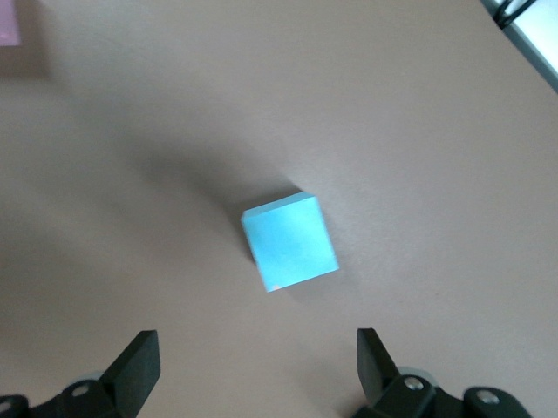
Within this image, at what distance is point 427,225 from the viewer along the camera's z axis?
12.75 inches

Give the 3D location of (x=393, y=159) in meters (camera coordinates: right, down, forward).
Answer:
(0.105, -0.047, 0.315)

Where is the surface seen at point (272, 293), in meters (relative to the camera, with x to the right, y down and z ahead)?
(-0.008, 0.080, 0.323)

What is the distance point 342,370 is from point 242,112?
0.268 metres

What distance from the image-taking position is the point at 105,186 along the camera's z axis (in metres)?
0.302

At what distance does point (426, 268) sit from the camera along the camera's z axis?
0.329 meters

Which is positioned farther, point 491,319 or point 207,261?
point 491,319

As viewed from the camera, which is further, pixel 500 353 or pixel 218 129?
pixel 500 353

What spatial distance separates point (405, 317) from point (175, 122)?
0.944ft

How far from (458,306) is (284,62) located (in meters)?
0.290

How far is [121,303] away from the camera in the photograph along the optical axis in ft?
1.032

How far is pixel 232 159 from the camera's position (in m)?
0.306

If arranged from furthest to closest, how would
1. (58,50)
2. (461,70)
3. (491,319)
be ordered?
(491,319) > (461,70) > (58,50)

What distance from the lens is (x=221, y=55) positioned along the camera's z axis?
0.970 ft

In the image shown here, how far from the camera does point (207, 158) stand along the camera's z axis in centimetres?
30.5

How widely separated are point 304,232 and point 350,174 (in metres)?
0.087

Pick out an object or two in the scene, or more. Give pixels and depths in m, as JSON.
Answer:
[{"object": "loose light blue block", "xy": [291, 241], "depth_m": 0.259}]

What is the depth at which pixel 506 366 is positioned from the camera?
34.5 centimetres
